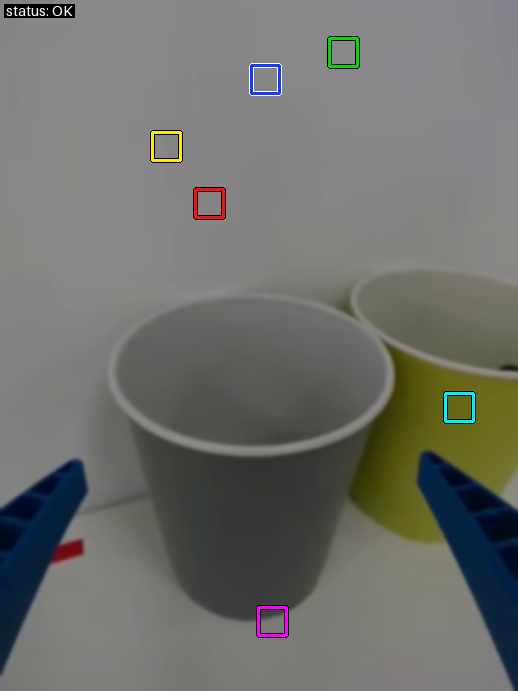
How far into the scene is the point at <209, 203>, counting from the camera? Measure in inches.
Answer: approximately 14.8 inches
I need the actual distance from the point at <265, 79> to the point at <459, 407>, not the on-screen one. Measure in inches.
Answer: approximately 11.8 inches
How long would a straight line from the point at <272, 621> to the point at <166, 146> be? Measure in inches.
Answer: approximately 16.0 inches
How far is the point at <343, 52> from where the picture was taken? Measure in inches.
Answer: approximately 14.0 inches
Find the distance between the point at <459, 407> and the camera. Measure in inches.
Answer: approximately 14.0 inches
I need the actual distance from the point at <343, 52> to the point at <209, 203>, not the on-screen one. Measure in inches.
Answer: approximately 6.4 inches
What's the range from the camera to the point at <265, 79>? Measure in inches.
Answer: approximately 13.6 inches
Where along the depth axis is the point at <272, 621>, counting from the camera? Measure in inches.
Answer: approximately 15.4 inches
